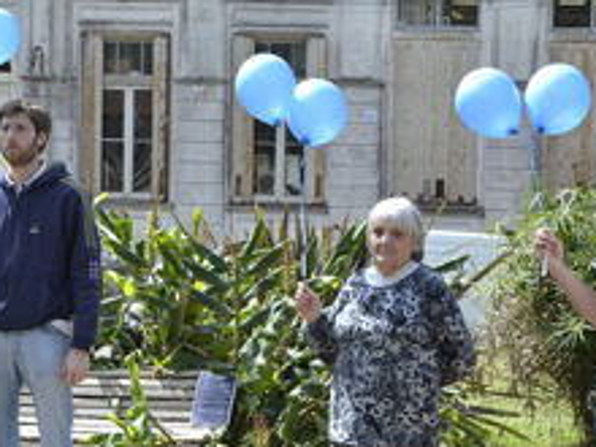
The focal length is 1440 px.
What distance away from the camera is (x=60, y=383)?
17.8 ft

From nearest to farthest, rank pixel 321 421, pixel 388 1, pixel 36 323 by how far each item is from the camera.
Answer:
pixel 36 323 < pixel 321 421 < pixel 388 1

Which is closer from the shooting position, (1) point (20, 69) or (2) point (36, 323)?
(2) point (36, 323)

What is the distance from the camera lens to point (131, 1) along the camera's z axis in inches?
739

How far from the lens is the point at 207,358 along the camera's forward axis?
7.19 m

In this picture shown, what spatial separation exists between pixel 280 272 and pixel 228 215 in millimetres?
11632

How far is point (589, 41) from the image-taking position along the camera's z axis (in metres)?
17.8

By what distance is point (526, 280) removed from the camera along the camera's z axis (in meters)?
8.04

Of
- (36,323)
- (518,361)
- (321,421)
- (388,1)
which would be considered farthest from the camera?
(388,1)

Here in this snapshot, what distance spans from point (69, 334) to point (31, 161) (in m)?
0.67

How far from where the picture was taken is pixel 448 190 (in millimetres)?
18144

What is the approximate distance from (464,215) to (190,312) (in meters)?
11.3

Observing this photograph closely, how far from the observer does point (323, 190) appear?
18563mm

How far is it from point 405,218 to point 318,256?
101 inches

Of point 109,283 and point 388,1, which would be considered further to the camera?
point 388,1

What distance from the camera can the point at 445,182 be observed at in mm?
18366

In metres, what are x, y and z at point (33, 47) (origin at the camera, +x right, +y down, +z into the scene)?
(-3.36, -2.25, 18.78)

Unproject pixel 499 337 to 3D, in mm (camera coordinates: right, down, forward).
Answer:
(1155, 652, 8158)

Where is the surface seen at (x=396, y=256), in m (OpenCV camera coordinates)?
(0.33, 0.11, 4.82)

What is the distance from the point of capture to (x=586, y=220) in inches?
321

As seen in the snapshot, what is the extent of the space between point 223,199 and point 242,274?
11810 millimetres

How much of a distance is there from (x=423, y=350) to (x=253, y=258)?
8.13ft

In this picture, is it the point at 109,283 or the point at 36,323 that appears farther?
the point at 109,283
